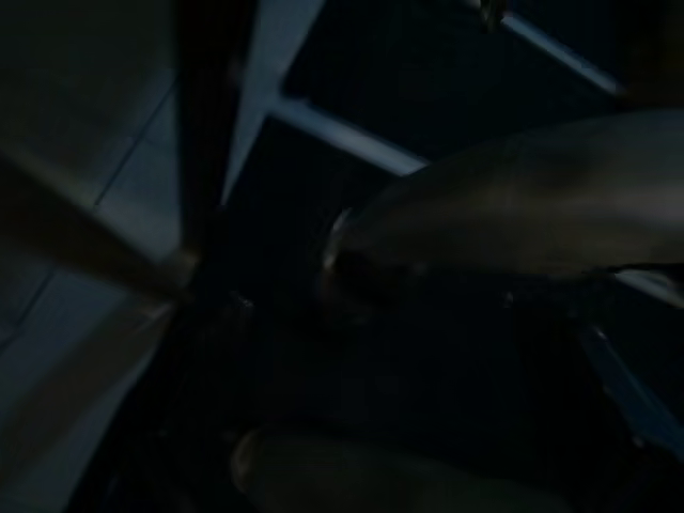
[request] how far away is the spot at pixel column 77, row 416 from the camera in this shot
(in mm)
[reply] 574 millimeters
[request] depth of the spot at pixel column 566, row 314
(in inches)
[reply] 4 inches
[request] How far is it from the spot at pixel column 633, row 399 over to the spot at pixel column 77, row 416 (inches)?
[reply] 27 inches
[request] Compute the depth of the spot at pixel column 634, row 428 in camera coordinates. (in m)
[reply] 0.07 meters
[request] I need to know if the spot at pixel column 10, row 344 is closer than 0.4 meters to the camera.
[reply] no
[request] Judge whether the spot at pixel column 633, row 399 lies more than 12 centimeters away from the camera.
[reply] no
